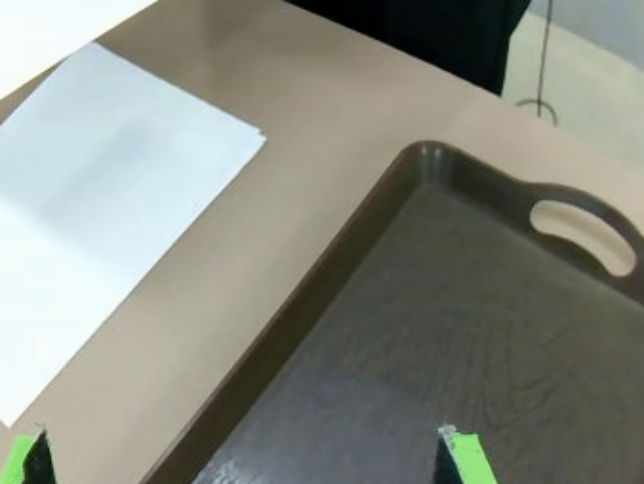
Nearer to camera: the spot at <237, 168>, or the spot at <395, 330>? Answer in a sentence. Between the spot at <395, 330> and the spot at <237, 168>, the nearer to the camera turns out to be the spot at <395, 330>.
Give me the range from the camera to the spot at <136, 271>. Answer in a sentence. The spot at <136, 271> has a depth from the camera of 49.2 cm.
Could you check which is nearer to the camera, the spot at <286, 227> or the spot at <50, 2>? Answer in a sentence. From the camera's viewpoint, the closer of the spot at <286, 227> and the spot at <50, 2> is the spot at <50, 2>.
